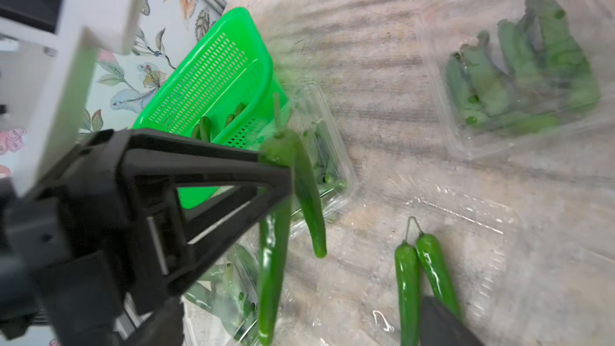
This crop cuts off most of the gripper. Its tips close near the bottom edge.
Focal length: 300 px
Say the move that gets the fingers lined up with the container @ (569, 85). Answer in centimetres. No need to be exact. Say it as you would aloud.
right by twenty-two centimetres and up by two centimetres
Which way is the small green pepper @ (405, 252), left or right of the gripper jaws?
right
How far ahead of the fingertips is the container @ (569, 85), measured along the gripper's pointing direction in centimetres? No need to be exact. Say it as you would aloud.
eighteen centimetres
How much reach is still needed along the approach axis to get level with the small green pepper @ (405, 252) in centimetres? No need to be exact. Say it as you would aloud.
fourteen centimetres
